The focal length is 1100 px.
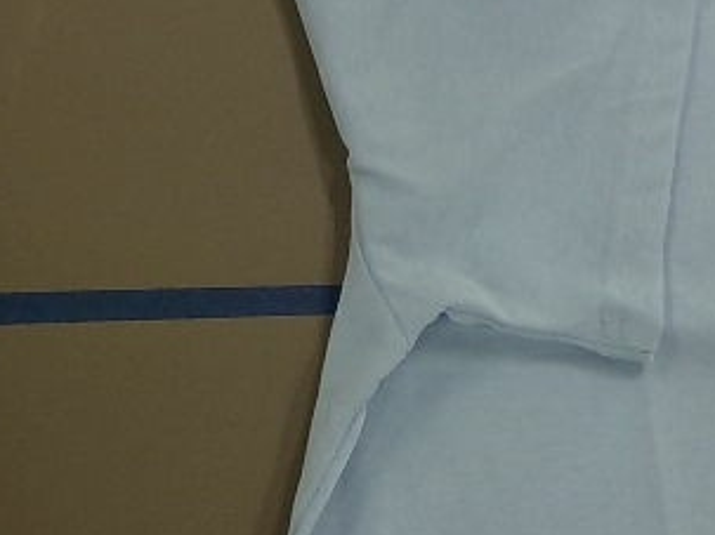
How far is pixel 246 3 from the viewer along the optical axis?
38.1cm

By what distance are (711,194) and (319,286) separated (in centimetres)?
14.9

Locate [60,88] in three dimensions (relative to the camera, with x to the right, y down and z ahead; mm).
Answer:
(-98, -59, 357)

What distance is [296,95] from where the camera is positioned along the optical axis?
0.377 metres

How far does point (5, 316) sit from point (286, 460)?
9.7cm

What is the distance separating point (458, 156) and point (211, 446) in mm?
132

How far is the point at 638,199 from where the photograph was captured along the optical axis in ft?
1.289

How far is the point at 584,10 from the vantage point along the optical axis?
41.1 centimetres

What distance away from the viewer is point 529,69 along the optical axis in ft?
1.309

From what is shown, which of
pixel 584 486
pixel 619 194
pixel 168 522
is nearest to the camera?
pixel 168 522

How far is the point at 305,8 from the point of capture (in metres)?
0.385

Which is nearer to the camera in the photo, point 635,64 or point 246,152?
point 246,152

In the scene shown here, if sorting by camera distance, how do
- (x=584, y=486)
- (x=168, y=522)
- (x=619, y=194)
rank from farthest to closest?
(x=619, y=194), (x=584, y=486), (x=168, y=522)

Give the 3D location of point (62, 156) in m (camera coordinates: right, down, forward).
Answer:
(-0.095, -0.036, 0.351)

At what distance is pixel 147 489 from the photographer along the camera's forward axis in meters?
0.330

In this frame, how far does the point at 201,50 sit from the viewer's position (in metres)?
0.373

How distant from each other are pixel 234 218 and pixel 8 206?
0.072 m

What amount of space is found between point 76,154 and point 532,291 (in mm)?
158

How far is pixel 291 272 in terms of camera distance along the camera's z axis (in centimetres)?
35.9

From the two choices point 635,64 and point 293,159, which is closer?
point 293,159

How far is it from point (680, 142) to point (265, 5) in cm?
15.8

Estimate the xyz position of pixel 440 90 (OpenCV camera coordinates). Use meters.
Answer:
(0.029, -0.063, 0.388)

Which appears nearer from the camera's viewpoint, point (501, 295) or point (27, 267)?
point (27, 267)
